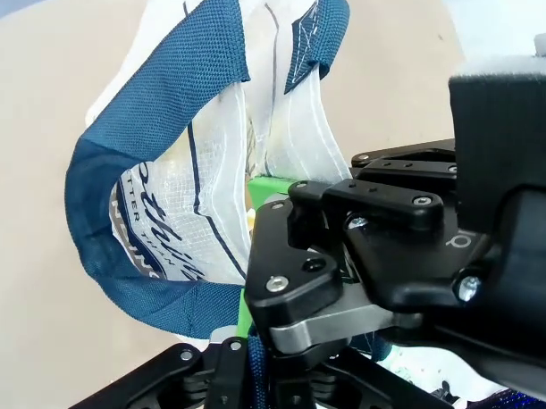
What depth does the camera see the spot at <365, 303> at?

6.5 cm.

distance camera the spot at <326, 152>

11.6 cm.

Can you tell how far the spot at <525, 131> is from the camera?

3.8 cm.

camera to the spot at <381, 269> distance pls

6.7 cm.

